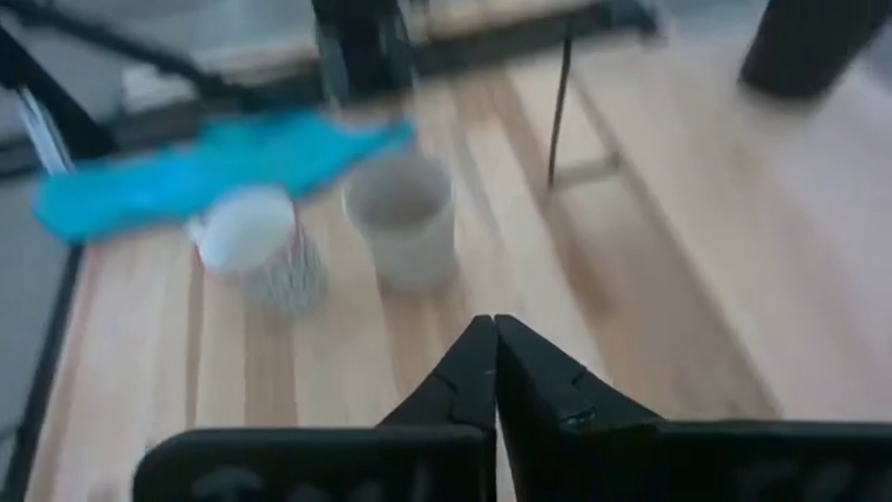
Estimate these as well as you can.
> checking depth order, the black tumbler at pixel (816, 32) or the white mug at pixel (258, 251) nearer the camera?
the black tumbler
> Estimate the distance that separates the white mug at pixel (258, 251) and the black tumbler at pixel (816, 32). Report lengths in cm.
around 41.1 cm
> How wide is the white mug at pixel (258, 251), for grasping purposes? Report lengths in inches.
around 2.8 in
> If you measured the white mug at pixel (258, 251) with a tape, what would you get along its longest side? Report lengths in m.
around 0.112 m
